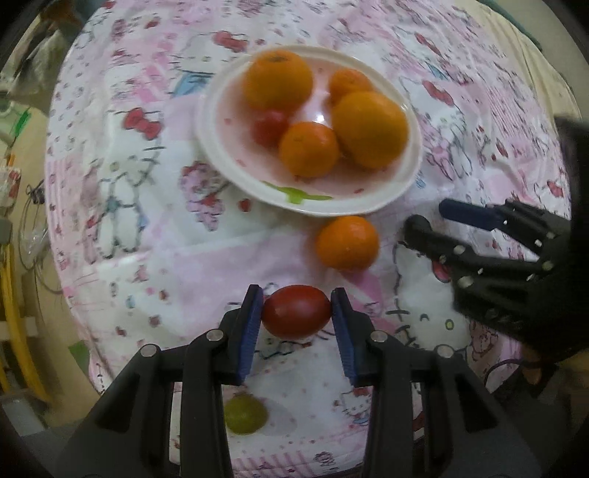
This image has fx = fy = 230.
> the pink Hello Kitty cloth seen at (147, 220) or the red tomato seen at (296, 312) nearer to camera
red tomato
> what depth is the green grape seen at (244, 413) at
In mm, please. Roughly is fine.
109
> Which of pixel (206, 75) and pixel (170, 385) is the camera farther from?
pixel (206, 75)
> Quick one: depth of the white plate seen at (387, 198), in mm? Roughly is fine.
154
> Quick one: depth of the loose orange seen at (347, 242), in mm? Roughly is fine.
137
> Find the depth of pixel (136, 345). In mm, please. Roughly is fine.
117
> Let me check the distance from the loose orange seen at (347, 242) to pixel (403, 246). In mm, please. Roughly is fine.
67
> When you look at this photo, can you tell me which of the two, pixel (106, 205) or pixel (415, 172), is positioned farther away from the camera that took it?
pixel (415, 172)
